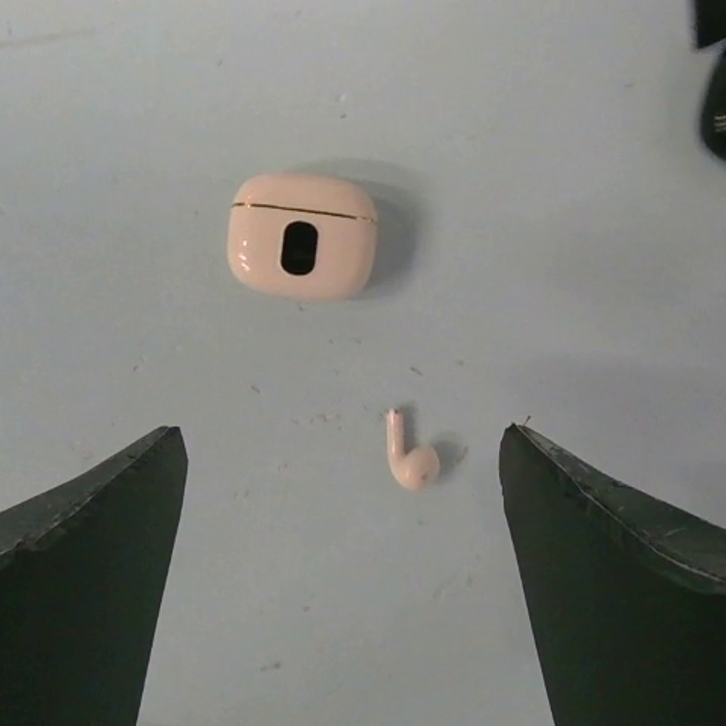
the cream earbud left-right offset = 0.03 metres to the right
